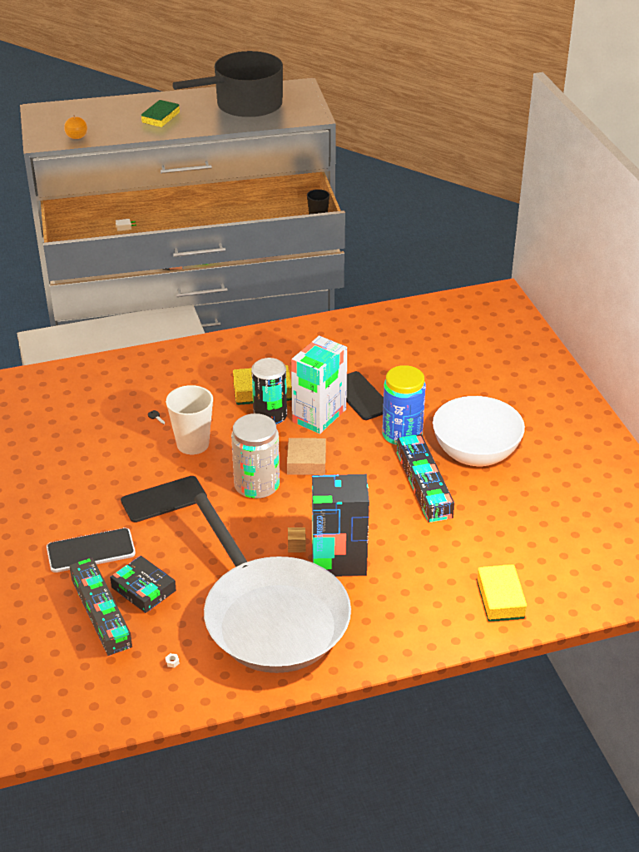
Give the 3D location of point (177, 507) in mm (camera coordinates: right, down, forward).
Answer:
(-257, 147, 2448)

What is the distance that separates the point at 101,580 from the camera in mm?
2266

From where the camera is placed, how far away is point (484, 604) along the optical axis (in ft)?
7.424

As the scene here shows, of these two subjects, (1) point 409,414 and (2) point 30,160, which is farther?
(2) point 30,160

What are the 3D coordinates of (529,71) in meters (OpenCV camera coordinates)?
(0.716, -1.209, 4.603)

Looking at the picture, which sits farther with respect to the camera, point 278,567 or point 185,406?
point 185,406

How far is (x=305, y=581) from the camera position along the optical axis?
2293mm

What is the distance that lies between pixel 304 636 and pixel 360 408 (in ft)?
1.967

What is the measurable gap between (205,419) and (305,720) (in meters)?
0.945

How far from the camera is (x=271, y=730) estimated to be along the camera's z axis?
3.110 meters

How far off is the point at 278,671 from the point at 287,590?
0.592 feet

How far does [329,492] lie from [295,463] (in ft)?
0.942

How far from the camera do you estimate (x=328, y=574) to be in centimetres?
226.9

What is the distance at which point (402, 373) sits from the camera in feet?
8.303

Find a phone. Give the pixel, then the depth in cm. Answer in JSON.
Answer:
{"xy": [161, 498], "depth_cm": 246.4}

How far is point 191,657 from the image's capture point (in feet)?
7.172

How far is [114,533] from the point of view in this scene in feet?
7.854

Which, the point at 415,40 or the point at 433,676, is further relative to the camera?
the point at 415,40
